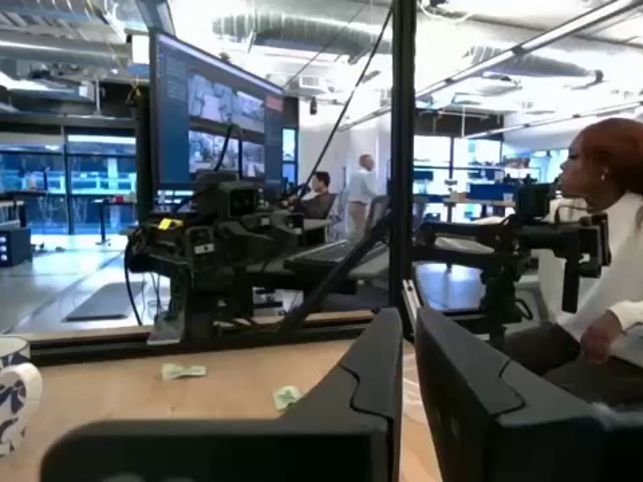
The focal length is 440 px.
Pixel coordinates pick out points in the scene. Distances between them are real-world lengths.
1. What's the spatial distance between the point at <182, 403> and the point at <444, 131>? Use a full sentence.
The distance from the point at <182, 403> to the point at <444, 131> is 16.2 feet.
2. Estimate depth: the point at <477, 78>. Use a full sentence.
The point at <477, 78> sits 16.1 feet from the camera.
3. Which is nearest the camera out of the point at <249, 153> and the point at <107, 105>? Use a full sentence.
Of the point at <249, 153> and the point at <107, 105>, the shallower in depth is the point at <249, 153>.
